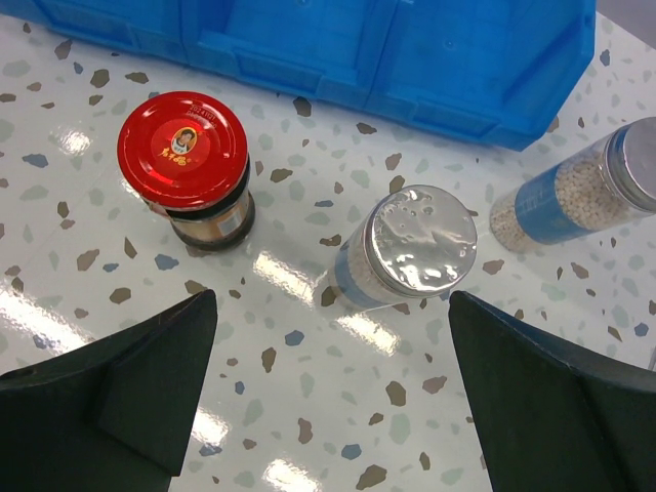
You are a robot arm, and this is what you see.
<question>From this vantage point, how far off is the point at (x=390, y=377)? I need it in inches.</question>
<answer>13</answer>
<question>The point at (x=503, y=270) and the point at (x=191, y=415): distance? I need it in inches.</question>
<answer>13</answer>
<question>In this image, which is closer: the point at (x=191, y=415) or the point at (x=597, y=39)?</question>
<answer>point at (x=191, y=415)</answer>
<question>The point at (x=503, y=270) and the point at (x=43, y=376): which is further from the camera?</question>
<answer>point at (x=503, y=270)</answer>
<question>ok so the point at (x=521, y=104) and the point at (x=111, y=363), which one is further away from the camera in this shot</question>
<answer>point at (x=521, y=104)</answer>
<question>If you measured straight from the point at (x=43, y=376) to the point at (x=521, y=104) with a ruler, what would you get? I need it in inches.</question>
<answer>16</answer>
